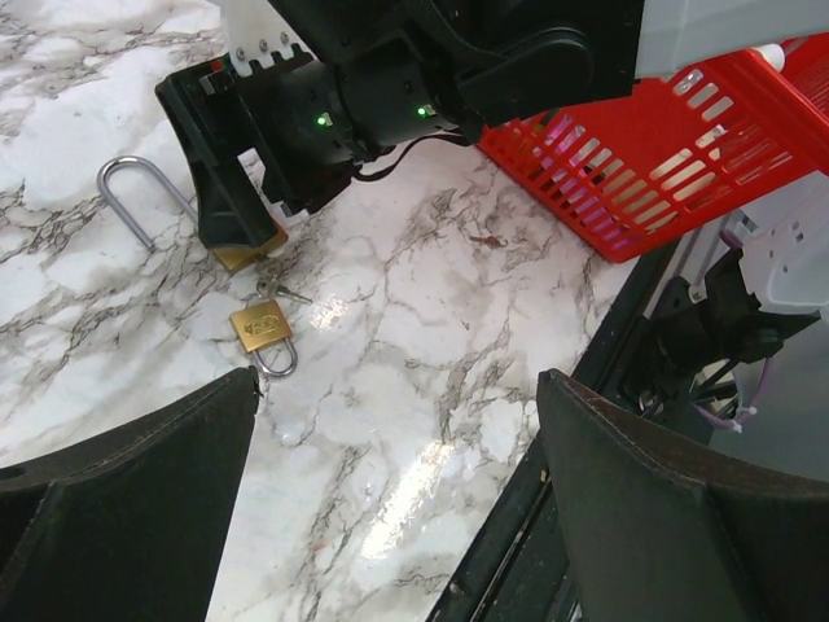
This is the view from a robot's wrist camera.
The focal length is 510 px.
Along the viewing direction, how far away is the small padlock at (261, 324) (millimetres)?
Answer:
About 376 mm.
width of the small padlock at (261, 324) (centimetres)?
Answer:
About 3.5 cm.
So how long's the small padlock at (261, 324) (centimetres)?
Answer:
About 5.7 cm.
